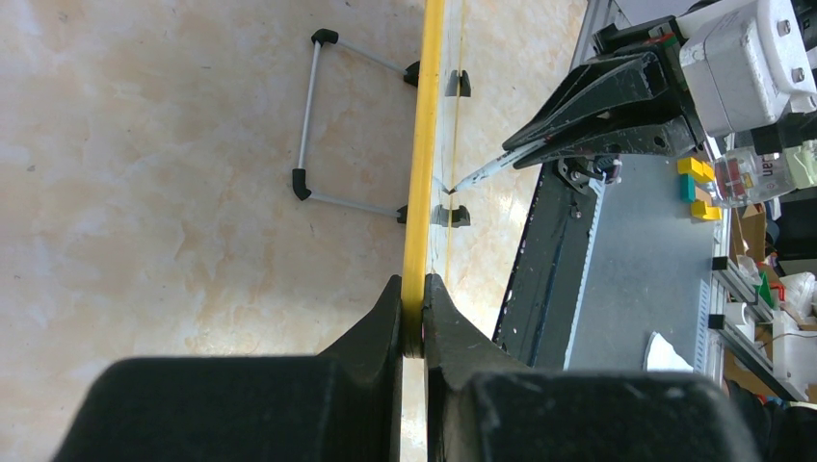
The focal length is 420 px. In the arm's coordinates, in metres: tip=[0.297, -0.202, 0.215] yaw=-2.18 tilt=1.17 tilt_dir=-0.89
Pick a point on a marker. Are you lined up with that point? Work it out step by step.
Marker: pixel (512, 156)
Spot straight below the gripper: (268, 303)
Offset right in the image ~ 0.137 m
Offset up in the image ~ 0.108 m
Image right, in the arm's axes = (cos(yaw), sin(yaw)) = (cos(-2.18), sin(-2.18)) = (-0.572, -0.820)
Image up, in the arm's axes = (-sin(yaw), cos(yaw)) = (0.820, -0.572)
Move = offset right * image right + offset up * image up = 0.137 * (-0.572, -0.820) + 0.108 * (0.820, -0.572) = (0.010, -0.174) m
Target = tip + move = (0.297, -0.202) + (0.010, -0.174) = (0.307, -0.376) m
Length of the move = sqrt(0.010**2 + (-0.174)**2) = 0.174 m
Lined up (within 0.02 m)? 0.174 >= 0.02, so no
